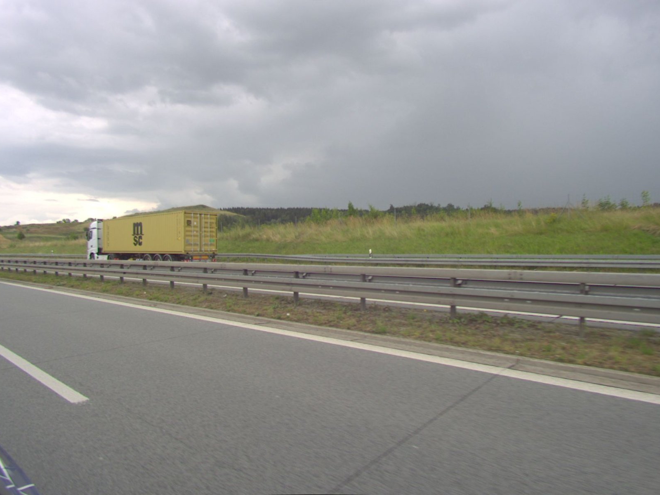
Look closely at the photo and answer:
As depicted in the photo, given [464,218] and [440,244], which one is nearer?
[440,244]

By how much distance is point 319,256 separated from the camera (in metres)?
29.6

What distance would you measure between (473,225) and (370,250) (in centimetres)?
687

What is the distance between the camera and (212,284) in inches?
461

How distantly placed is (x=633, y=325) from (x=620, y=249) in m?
16.5

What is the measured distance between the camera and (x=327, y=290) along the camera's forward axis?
353 inches

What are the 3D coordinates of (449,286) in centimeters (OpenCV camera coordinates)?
(225, 72, 782)

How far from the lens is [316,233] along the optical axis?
3498 centimetres

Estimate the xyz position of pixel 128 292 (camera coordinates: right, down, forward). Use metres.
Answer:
(-7.09, 1.52, 14.27)

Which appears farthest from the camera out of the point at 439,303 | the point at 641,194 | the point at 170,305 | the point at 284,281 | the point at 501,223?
the point at 641,194

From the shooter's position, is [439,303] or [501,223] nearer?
[439,303]

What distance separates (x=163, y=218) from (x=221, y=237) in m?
4.75

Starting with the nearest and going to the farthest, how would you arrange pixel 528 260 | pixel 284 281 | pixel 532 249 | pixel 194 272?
pixel 284 281, pixel 194 272, pixel 528 260, pixel 532 249

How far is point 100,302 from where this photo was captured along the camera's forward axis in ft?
39.6

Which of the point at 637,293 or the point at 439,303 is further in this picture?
the point at 439,303

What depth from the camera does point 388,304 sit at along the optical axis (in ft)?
30.6

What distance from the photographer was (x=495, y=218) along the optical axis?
89.0 ft

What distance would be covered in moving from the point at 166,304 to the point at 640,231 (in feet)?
71.4

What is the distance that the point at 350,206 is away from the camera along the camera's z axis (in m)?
45.0

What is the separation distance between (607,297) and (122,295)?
13727 millimetres

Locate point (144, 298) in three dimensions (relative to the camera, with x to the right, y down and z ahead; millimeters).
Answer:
(-5924, 1572, 12960)

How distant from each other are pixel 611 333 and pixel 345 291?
4537 mm

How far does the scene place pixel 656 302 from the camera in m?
5.41
